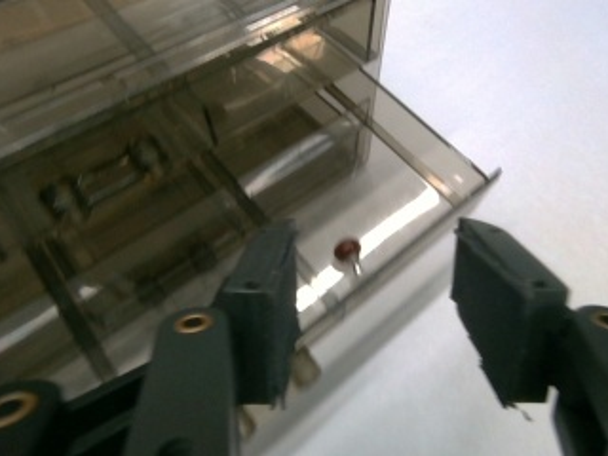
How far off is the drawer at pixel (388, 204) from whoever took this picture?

About 22.0 cm.

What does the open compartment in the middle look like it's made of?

It seems to be made of clear, smoky-tinted plastic.

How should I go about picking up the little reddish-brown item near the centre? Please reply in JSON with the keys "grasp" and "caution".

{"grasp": "Pinch it gently by its rounded head from above", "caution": "Avoid bending the thin metallic part or knocking the compartment walls"}

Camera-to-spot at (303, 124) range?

About 18.3 cm.

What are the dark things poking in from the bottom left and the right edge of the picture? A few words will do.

Black gripper fingers

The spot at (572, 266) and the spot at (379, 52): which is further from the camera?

The spot at (572, 266).

